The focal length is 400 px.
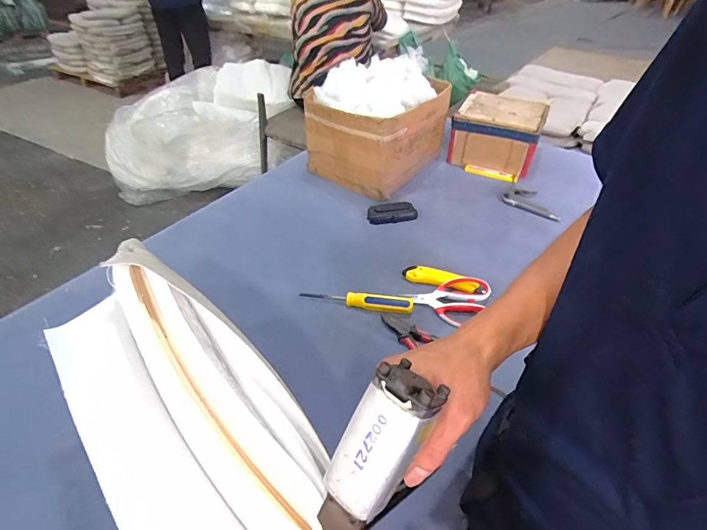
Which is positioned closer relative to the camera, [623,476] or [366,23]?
[623,476]

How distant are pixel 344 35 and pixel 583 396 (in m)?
1.958

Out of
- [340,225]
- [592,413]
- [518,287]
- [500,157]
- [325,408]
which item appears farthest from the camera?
[500,157]

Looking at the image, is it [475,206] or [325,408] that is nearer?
[325,408]

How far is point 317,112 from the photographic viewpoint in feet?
3.011

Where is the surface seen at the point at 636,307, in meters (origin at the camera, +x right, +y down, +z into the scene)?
(0.164, 0.025, 0.234)

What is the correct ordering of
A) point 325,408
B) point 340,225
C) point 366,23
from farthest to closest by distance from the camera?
point 366,23, point 340,225, point 325,408

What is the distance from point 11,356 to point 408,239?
726mm

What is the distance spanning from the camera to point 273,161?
7.108 feet

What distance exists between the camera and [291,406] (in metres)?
0.346

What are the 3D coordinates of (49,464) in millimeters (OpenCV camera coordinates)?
(-375, 246, 499)

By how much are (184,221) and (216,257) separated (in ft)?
0.542

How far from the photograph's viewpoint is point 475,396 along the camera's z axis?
29.2 cm

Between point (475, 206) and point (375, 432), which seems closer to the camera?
point (375, 432)

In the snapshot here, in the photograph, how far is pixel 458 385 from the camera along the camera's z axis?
0.292 m

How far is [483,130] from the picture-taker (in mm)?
1014

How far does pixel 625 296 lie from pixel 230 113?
2583mm

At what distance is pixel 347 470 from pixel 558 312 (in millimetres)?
202

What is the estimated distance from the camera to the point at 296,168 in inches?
43.15

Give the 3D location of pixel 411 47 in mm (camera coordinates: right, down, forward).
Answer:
(325, -1230, 2283)

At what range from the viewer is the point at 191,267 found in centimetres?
77.5

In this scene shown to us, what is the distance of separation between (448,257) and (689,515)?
2.123ft

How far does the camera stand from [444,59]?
102.65 inches
